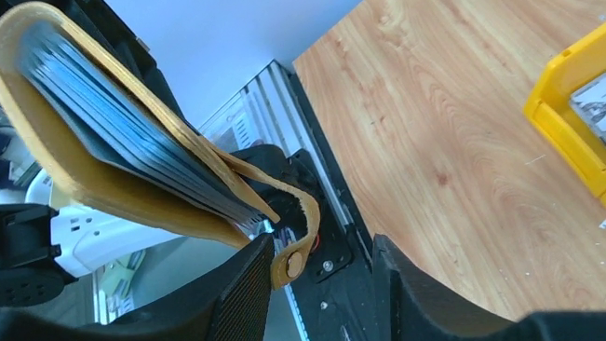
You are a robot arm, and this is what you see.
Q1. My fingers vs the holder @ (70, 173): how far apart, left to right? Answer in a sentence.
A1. The lateral move that lines the hand up with the holder @ (70, 173) is 0.058 m left.

